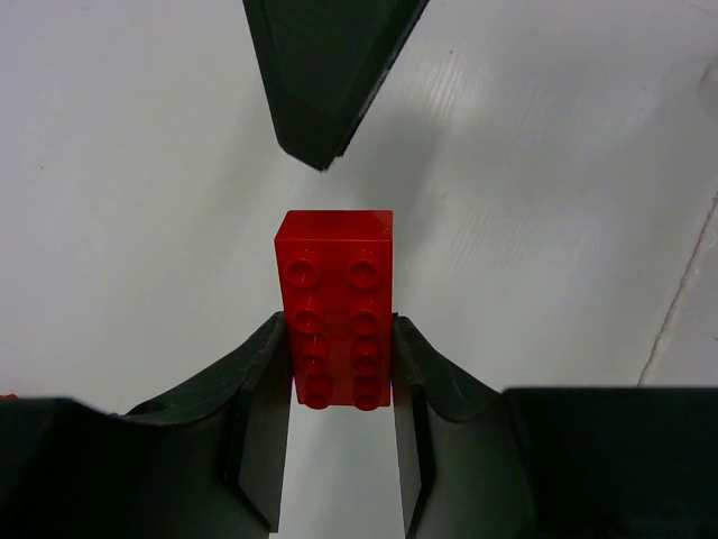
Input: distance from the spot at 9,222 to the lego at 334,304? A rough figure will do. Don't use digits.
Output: forty-one centimetres
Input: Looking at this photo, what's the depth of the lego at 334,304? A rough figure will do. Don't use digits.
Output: twelve centimetres
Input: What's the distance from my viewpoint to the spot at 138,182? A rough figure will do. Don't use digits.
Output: thirty-eight centimetres
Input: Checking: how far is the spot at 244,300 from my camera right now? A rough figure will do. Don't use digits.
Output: thirty-seven centimetres
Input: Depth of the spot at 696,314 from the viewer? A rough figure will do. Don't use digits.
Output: thirty-four centimetres
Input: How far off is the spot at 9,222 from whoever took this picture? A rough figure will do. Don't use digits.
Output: thirty-nine centimetres
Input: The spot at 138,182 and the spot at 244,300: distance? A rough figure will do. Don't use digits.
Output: fourteen centimetres
